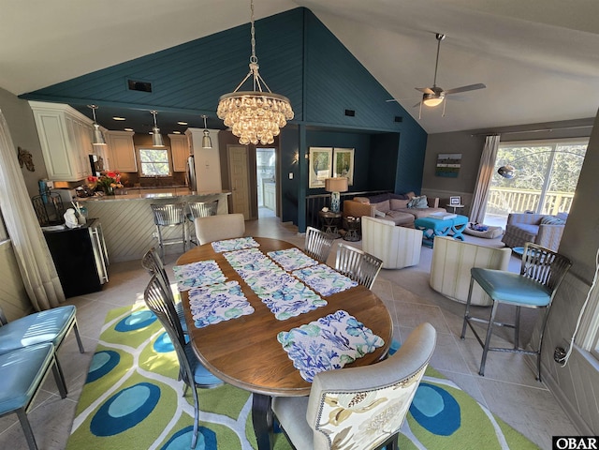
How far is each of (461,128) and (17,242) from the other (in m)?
8.78

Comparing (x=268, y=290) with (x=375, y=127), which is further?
(x=375, y=127)

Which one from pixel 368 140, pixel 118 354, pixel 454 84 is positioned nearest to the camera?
pixel 118 354

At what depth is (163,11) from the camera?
2783 mm

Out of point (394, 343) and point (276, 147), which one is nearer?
point (394, 343)

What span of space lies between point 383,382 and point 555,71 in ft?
17.2

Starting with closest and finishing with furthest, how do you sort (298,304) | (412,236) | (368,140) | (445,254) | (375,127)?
(298,304) < (445,254) < (412,236) < (375,127) < (368,140)

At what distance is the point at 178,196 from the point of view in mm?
4301

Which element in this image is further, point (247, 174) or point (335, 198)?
point (247, 174)

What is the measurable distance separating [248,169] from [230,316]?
19.1ft

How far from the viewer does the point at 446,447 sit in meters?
1.47

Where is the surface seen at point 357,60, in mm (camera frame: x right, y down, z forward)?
(1306, -3728, 5660)

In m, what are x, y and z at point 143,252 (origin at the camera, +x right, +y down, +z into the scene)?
(-2.75, 0.49, 4.39)

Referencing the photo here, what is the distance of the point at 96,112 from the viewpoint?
430 centimetres

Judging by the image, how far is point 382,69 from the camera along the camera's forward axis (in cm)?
560

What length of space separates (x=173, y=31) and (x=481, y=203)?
289 inches

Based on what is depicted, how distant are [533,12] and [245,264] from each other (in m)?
2.58

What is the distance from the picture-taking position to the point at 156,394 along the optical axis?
1803mm

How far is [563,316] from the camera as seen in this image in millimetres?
1845

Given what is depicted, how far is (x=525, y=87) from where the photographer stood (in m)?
4.52

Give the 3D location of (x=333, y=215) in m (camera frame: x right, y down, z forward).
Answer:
(0.75, -0.22, 5.46)

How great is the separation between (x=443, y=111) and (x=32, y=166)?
7.43 meters

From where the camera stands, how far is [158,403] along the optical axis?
5.68ft
